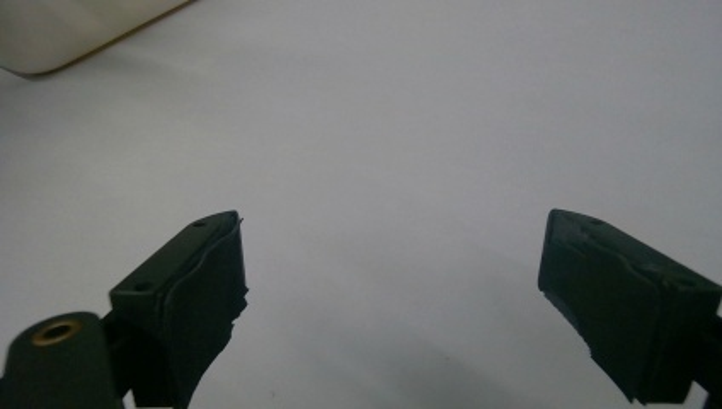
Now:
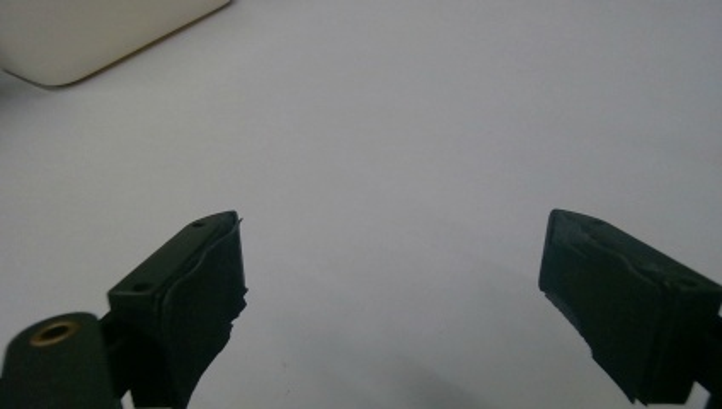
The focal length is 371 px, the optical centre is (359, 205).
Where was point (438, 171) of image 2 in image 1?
[436, 164]
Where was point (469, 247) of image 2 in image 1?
[468, 244]
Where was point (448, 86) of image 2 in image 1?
[445, 73]
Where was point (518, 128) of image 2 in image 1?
[517, 118]
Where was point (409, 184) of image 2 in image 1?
[407, 179]
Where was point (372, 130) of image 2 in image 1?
[367, 121]
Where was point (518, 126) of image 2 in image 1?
[517, 116]
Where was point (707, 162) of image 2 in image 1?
out of view
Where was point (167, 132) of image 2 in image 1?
[156, 124]
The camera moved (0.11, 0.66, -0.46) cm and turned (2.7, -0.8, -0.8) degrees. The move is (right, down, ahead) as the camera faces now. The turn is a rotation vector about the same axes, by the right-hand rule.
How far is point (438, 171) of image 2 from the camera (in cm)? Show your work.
Match in image 1: (436, 164)
Lens distortion: small
With the camera's turn undone = (436, 164) rotated by (-2.7, 0.8, 0.8) degrees = (442, 183)
Shift in y = 183 − 171 = 12 px
Pixels from centre = 183 − 205 = -22 px
Depth = (focal length × move down − pixels from centre × move ahead) / shift = (371 × 0.66 − (-22) × (-0.46)) / 12 = (244.86 − 10.12) / 12 = 234.74 / 12 = 19.6 cm
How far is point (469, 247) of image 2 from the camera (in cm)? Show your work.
Match in image 1: (468, 244)
Lens distortion: small
With the camera's turn undone = (468, 244) rotated by (-2.7, 0.8, 0.8) degrees = (474, 264)
Shift in y = 264 − 247 = 17 px
Pixels from centre = 264 − 205 = 59 px
Depth = (focal length × move down − pixels from centre × move ahead) / shift = (371 × 0.66 − 59 × (-0.46)) / 17 = (244.86 − (-27.14)) / 17 = 272 / 17 = 16.0 cm
